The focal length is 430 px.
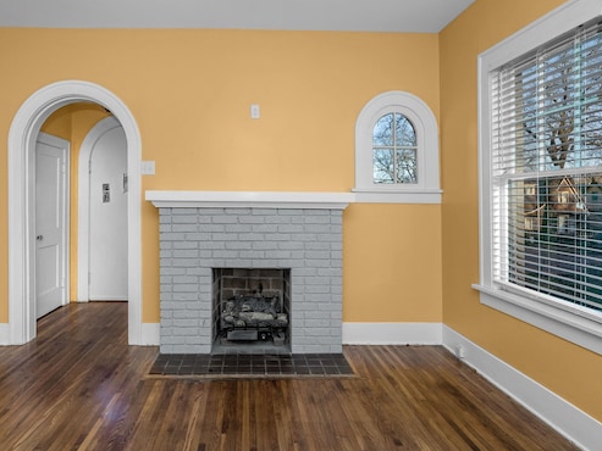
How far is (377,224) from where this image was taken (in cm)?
369

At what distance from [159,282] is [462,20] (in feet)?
10.5

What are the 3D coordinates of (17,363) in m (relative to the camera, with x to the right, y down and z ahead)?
(-2.10, 1.03, 3.15)

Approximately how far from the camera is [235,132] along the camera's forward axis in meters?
3.58

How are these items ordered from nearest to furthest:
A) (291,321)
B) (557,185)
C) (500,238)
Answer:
(557,185)
(500,238)
(291,321)

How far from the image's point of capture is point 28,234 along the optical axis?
11.8 feet

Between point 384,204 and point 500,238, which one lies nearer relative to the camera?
point 500,238

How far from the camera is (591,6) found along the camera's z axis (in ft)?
6.80

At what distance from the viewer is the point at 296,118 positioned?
142 inches

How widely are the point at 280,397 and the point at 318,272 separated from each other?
3.52 ft

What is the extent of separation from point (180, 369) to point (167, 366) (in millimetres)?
123

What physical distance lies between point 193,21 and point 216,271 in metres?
2.07

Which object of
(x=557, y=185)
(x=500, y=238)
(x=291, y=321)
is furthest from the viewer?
(x=291, y=321)

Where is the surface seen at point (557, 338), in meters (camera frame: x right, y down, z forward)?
(1.39, 0.61, 2.37)

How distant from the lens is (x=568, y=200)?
2314 mm

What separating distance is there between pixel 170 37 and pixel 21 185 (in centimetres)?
176

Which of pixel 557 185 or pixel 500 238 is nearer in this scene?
pixel 557 185

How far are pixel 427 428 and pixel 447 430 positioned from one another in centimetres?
10

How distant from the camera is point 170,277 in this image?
134 inches

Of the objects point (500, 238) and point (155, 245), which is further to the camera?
point (155, 245)

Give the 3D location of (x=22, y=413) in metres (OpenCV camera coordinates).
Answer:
(-1.60, 1.08, 2.45)

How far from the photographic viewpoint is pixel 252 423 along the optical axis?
2.38 m

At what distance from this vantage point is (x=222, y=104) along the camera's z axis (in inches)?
140
